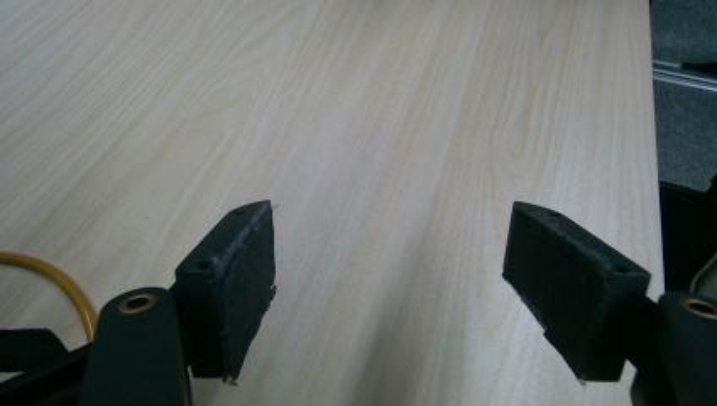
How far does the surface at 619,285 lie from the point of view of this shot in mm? 68 mm.
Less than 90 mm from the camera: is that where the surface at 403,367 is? No.
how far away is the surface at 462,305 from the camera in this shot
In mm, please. 159 mm.
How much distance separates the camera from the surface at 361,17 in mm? 262 mm.
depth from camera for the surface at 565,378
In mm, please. 144 mm.
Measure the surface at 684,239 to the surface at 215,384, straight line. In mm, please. 409 mm.
